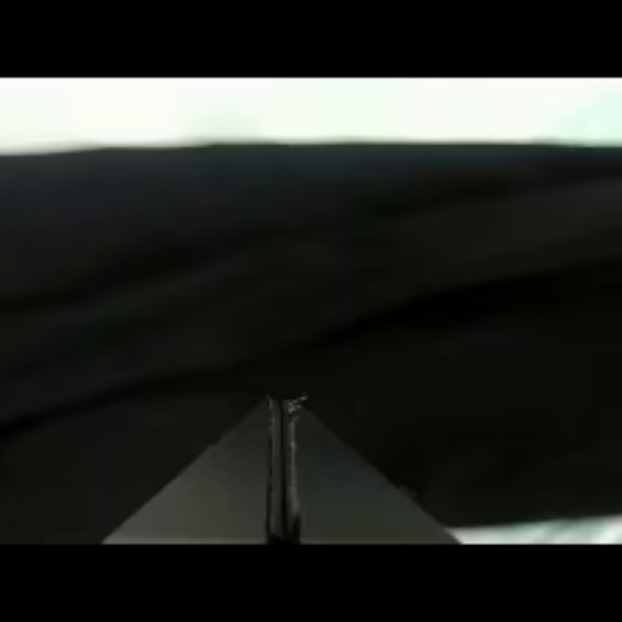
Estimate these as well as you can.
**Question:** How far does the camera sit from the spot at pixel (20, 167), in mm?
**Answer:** 242

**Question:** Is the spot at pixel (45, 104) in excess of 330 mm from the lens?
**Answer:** nope

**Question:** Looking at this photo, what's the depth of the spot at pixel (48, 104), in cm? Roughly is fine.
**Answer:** 24

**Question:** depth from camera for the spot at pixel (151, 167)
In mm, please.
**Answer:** 265

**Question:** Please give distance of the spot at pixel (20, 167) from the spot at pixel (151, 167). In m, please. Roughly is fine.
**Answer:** 0.05

